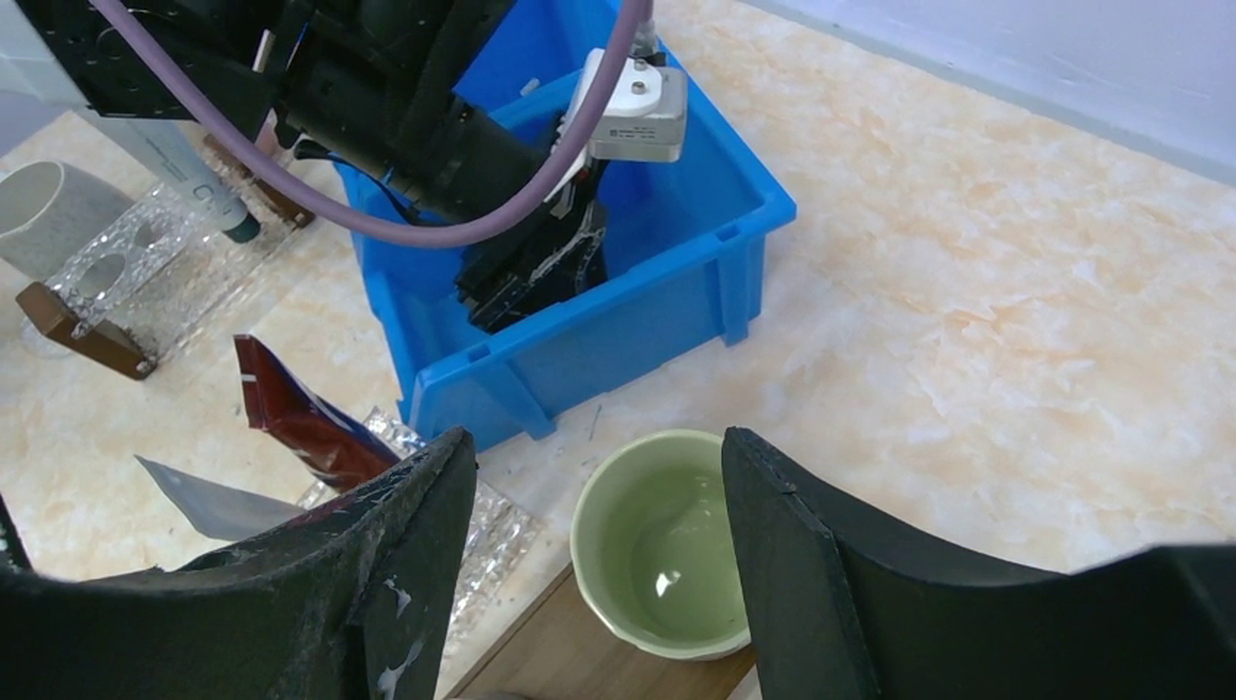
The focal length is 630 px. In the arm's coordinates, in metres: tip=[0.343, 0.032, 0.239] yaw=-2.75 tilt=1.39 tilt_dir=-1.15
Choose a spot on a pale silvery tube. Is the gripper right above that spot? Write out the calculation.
Pale silvery tube: pixel (197, 503)
Going straight down, the gripper lands at: (675, 589)
Error right in the picture ≈ -0.170 m
Error up in the picture ≈ 0.013 m
Picture right, in the arm's axes = (cos(yaw), sin(yaw)) = (cos(-2.75), sin(-2.75)) = (-0.924, -0.382)
Picture up, in the arm's axes = (-sin(yaw), cos(yaw)) = (0.382, -0.924)
Move = error right × picture right + error up × picture up = -0.170 × (-0.924, -0.382) + 0.013 × (0.382, -0.924) = (0.162, 0.053) m
New position = tip + move = (0.343, 0.032) + (0.162, 0.053) = (0.505, 0.085) m
Length of the move = √(0.162² + 0.053²) = 0.170 m
Lined up (within 0.02 m)? 0.170 ≥ 0.02, so no
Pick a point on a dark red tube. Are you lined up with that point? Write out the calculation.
Dark red tube: pixel (306, 420)
Going straight down, the gripper lands at: (675, 589)
Error right in the picture ≈ -0.136 m
Error up in the picture ≈ 0.046 m
Picture right, in the arm's axes = (cos(yaw), sin(yaw)) = (cos(-2.75), sin(-2.75)) = (-0.924, -0.382)
Picture up, in the arm's axes = (-sin(yaw), cos(yaw)) = (0.382, -0.924)
Move = error right × picture right + error up × picture up = -0.136 × (-0.924, -0.382) + 0.046 × (0.382, -0.924) = (0.143, 0.009) m
New position = tip + move = (0.343, 0.032) + (0.143, 0.009) = (0.486, 0.041) m
Length of the move = √(0.143² + 0.009²) = 0.143 m
Lined up (within 0.02 m)? 0.143 ≥ 0.02, so no
